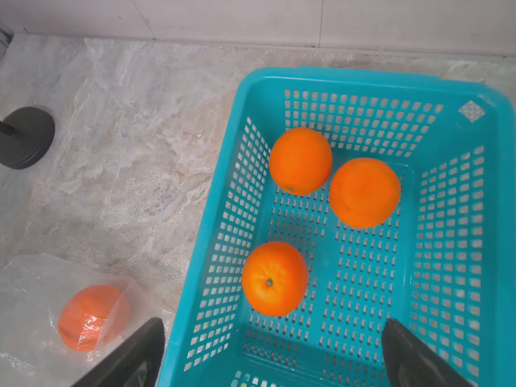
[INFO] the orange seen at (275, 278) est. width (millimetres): 74
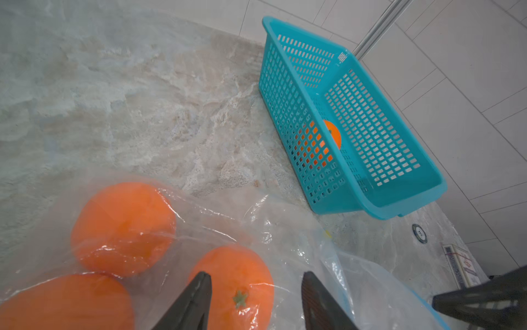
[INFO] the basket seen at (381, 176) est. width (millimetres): 314
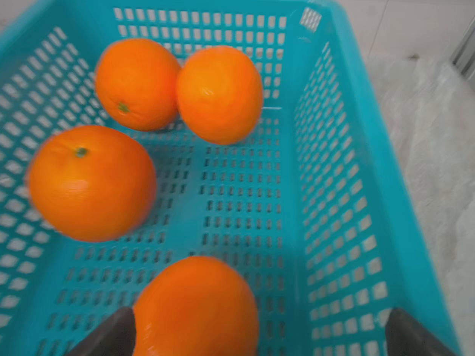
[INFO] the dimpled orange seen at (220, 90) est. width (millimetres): 72
